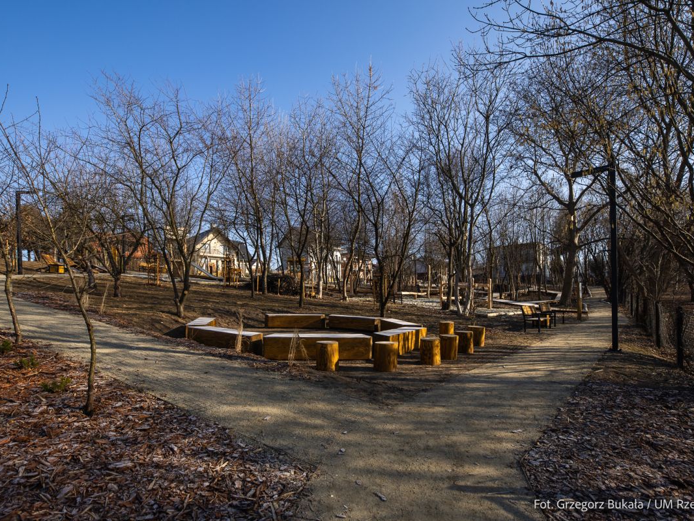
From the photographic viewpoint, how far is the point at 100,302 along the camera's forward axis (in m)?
12.3

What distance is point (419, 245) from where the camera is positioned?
3665 centimetres

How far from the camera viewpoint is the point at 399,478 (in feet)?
11.5

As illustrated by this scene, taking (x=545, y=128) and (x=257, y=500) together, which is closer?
(x=257, y=500)

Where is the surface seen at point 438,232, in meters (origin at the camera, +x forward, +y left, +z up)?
(25.68, -5.53, 1.70)

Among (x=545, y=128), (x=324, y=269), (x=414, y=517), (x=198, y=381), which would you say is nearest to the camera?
(x=414, y=517)

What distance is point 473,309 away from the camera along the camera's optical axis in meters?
19.1

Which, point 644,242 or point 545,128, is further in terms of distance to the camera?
point 644,242

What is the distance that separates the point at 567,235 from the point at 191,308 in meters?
23.8

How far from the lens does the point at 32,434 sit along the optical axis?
381cm

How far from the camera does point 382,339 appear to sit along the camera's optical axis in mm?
8860

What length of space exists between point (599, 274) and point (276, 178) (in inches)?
1183

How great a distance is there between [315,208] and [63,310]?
13.8m

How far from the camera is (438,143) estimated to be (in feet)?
59.7

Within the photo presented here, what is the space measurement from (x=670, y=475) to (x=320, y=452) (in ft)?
9.70

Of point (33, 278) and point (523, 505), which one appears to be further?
point (33, 278)

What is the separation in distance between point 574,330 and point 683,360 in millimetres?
7023

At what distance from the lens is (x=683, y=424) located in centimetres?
456

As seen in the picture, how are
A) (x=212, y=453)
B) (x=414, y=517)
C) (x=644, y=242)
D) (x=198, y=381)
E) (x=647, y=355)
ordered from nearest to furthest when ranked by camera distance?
1. (x=414, y=517)
2. (x=212, y=453)
3. (x=198, y=381)
4. (x=647, y=355)
5. (x=644, y=242)

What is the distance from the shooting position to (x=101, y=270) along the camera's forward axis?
990 inches

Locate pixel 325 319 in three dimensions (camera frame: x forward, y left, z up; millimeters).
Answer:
(12940, 648, -1779)

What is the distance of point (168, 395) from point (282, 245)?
2282 centimetres

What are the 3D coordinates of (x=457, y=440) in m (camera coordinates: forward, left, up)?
(4.30, -1.13, -1.83)
